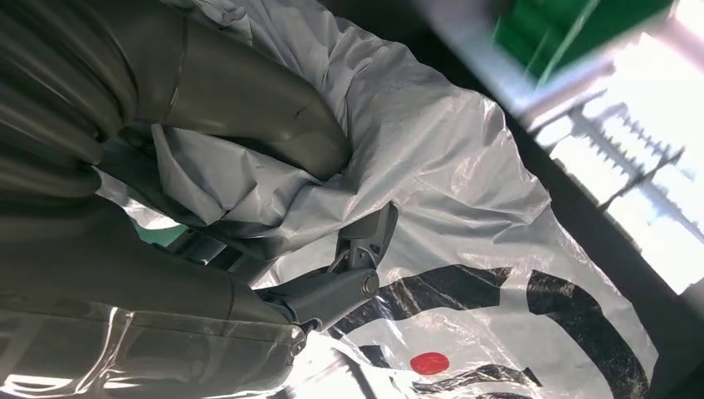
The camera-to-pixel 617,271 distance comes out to 32.2 cm.
